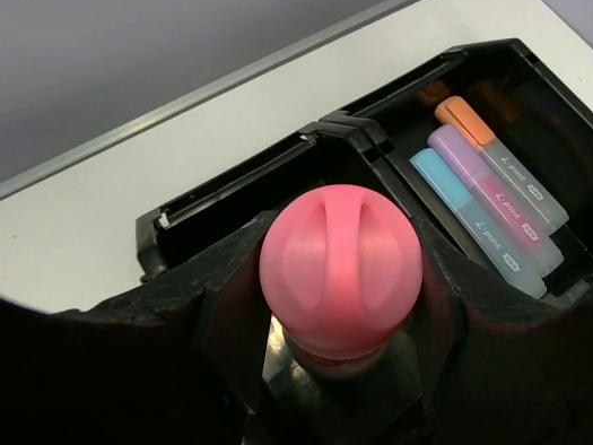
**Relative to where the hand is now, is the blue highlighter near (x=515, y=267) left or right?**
right

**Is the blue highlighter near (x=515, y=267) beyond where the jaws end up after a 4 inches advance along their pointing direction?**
no

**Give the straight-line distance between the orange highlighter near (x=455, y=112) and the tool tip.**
19.2 centimeters

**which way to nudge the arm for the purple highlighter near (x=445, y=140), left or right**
right

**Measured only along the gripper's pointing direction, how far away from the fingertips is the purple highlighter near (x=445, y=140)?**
12.9 centimeters

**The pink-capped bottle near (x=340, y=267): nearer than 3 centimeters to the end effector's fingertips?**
no

